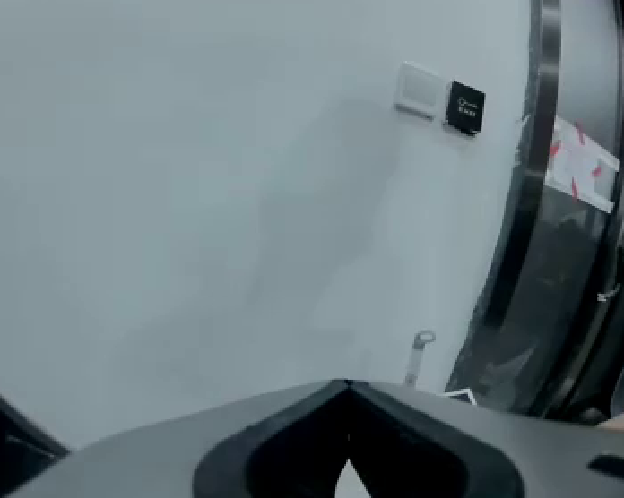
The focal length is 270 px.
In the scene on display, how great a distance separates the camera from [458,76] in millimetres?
455

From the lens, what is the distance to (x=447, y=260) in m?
0.544

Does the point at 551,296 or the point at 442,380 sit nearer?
the point at 442,380

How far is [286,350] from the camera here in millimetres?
555

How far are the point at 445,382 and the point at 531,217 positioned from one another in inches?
18.93

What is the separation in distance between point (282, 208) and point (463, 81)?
0.454 metres

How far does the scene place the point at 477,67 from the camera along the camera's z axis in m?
0.451

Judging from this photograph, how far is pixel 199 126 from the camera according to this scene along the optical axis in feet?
1.435

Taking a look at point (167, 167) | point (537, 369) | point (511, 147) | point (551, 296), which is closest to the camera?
point (167, 167)

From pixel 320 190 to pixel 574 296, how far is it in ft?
4.141

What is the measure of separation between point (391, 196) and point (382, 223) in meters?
0.055

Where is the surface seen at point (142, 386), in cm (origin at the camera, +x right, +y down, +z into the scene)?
(-39.6, 30.9, 54.0)

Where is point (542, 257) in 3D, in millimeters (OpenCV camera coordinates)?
(852, 24, 798)

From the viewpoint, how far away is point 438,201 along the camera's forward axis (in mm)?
513

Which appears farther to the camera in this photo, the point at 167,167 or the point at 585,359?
the point at 585,359

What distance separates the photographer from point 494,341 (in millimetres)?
570

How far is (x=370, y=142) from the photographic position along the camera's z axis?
0.474 m

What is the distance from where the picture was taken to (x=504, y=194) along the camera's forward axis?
1.708 ft

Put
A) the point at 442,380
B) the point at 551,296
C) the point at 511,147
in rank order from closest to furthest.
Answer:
the point at 511,147
the point at 442,380
the point at 551,296

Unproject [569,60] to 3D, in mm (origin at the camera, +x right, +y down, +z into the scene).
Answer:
(933, -735, 628)

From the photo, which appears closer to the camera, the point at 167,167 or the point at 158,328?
the point at 167,167

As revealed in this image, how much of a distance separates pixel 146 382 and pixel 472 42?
1036 millimetres

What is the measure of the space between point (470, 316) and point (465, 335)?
5.6cm
